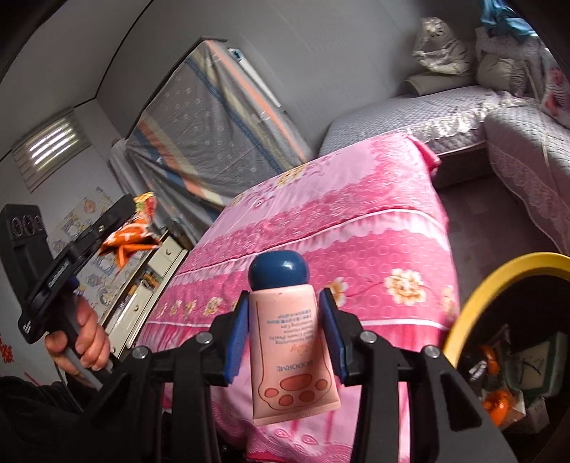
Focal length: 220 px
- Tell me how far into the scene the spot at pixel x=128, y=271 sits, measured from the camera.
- roughly 6.9 ft
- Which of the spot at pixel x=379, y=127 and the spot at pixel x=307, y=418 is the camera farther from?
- the spot at pixel x=379, y=127
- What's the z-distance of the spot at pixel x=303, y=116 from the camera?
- roughly 5.8 ft
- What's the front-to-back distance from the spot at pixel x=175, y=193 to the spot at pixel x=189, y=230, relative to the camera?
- roughly 1.1 ft
